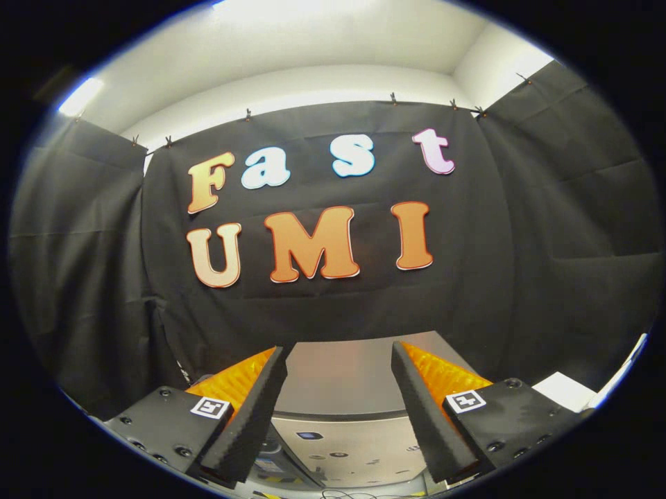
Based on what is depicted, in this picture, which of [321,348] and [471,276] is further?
[471,276]

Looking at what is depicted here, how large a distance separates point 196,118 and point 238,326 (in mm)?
1611

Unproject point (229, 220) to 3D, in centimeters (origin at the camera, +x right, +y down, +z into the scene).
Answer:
(-48.2, -15.5, 96.2)

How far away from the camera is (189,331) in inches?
37.66

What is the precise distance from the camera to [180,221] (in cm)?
99.6

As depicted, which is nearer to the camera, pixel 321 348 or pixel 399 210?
pixel 321 348

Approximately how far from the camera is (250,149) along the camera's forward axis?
979 mm

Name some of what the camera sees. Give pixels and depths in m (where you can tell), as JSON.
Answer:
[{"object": "washing machine", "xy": [340, 380]}, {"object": "black cloth wall", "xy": [331, 305], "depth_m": 0.909}]

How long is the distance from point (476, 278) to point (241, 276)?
107.0 centimetres

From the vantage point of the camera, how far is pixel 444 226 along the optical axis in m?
0.883

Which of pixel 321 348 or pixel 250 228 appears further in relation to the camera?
pixel 250 228

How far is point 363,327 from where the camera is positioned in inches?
35.19

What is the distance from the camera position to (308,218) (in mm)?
928

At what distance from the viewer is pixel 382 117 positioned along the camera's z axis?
92.9cm

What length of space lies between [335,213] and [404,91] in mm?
1024

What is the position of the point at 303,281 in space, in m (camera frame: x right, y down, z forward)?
(-0.123, 0.151, 0.922)

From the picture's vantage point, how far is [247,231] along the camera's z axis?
94.8cm

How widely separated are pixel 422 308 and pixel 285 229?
0.703 m
